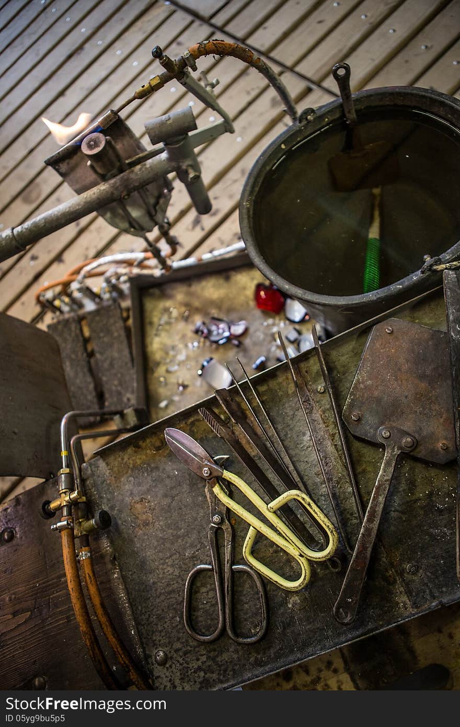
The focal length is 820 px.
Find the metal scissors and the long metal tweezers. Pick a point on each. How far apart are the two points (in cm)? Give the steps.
Metal scissors: pixel (269, 511), depth ≈ 101.7 cm
Long metal tweezers: pixel (303, 405), depth ≈ 110.1 cm
Difference in the image plane ≈ 13.7 cm
Depth difference = 110.1 − 101.7 = 8.4 cm
Total distance = √(difference in the image plane² + depth difference²) = √(13.7² + 8.4²) = 16.1 cm
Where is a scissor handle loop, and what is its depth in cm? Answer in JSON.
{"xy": [190, 605], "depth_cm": 106.9}
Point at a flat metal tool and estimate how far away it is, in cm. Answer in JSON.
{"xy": [397, 421], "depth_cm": 103.1}
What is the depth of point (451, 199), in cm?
124.6
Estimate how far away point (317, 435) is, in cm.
108.6
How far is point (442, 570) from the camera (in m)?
0.989
